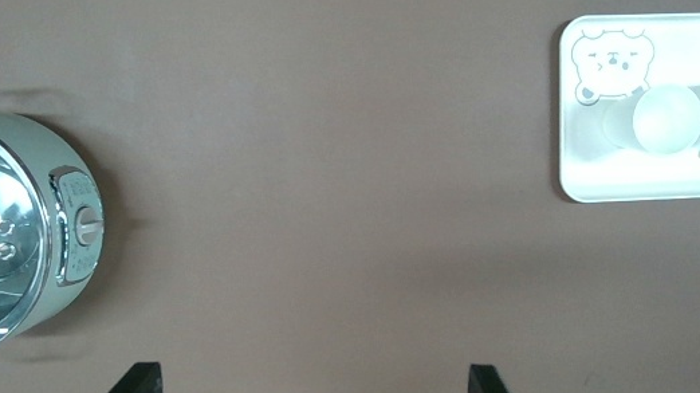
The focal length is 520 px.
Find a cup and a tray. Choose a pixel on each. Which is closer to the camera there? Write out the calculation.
Cup: pixel (665, 120), depth ≈ 52.9 cm
Tray: pixel (665, 173), depth ≈ 63.6 cm
Compare the depths: 52.9 < 63.6
Answer: cup
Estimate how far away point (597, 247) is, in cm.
64.4
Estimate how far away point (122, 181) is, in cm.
61.3
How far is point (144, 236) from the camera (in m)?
0.619
